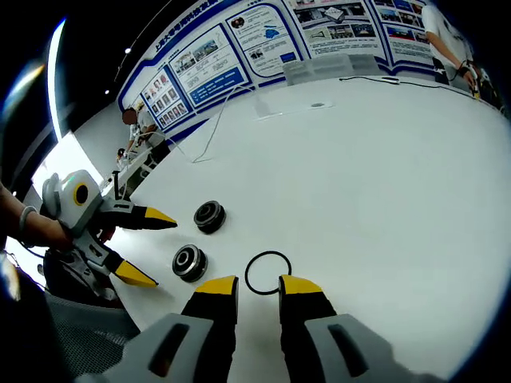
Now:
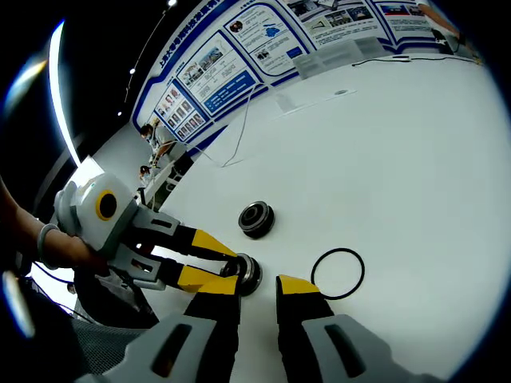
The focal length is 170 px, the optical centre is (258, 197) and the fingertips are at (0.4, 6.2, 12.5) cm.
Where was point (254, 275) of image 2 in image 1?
[199, 264]
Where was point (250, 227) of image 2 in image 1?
[202, 223]
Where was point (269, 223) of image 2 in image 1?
[219, 220]
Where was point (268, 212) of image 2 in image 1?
[219, 211]
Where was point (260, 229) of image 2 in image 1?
[211, 225]
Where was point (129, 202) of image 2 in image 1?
[97, 194]
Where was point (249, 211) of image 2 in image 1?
[203, 209]
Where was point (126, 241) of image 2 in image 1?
[90, 228]
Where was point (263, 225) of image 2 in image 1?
[213, 222]
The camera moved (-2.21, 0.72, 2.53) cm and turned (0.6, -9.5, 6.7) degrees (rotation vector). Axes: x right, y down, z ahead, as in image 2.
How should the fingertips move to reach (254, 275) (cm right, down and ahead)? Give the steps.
In image 1: (199, 264)
Lens distortion: too large to triangulate
Estimated depth ≈ 14.2 cm
Right of the camera ≈ -0.4 cm
Down from the camera ≈ 7.0 cm
From the fingertips = (right, down, depth) − fingertips = (-0.4, 7.0, 14.2) − (0.4, 6.2, 12.5) = (-0.8, 0.8, 1.7) cm
Would closing now pinch that exact spot? no
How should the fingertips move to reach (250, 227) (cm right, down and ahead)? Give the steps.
In image 1: (202, 223)
Lens distortion: too large to triangulate
Estimated depth ≈ 18.2 cm
Right of the camera = (x − centre x) × depth / focal length = (250 − 258) × 18.2 / 170 = -0.9 cm
Down from the camera = (y − centre y) × depth / focal length = (227 − 197) × 18.2 / 170 = 3.2 cm
From the fingertips = (right, down, depth) − fingertips = (-0.9, 3.2, 18.2) − (0.4, 6.2, 12.5) = (-1.3, -3.0, 5.7) cm
Would closing now pinch that exact spot? no
